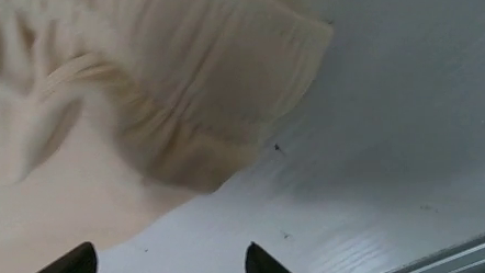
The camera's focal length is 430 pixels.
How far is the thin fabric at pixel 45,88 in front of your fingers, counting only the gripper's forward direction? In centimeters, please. 3.3
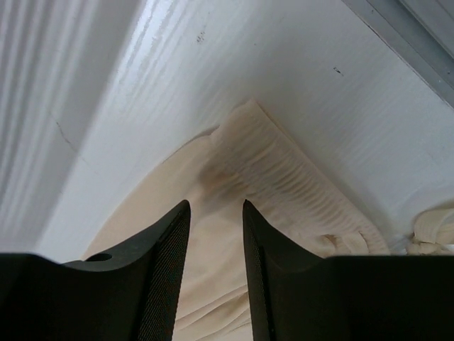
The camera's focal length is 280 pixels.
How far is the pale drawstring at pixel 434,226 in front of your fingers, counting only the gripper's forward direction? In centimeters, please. 1.3
